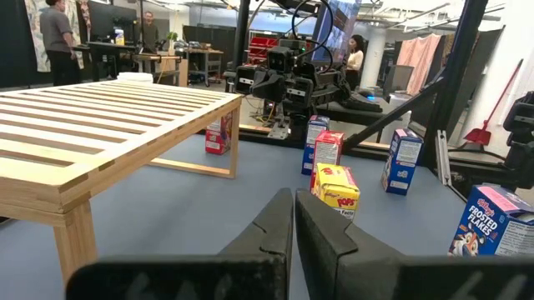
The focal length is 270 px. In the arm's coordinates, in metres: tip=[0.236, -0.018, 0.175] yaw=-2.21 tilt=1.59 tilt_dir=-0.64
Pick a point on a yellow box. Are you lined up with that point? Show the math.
Yellow box: at (336, 190)
Going straight down, the gripper lands: below the image
Offset right in the image: about 0.067 m
Offset up in the image: about 0.152 m
Image right, in the arm's axes = (cos(yaw), sin(yaw)) = (cos(-2.21), sin(-2.21)) = (-0.597, -0.803)
Image up, in the arm's axes = (-sin(yaw), cos(yaw)) = (0.803, -0.597)
Move = offset right * image right + offset up * image up = 0.067 * (-0.597, -0.803) + 0.152 * (0.803, -0.597) = (0.082, -0.145) m
New position = tip + move = (0.236, -0.018) + (0.082, -0.145) = (0.318, -0.163) m
Distance to move = sqrt(0.082^2 + (-0.145)^2) = 0.167 m
Lined up (within 0.02 m)? 0.167 >= 0.02, so no
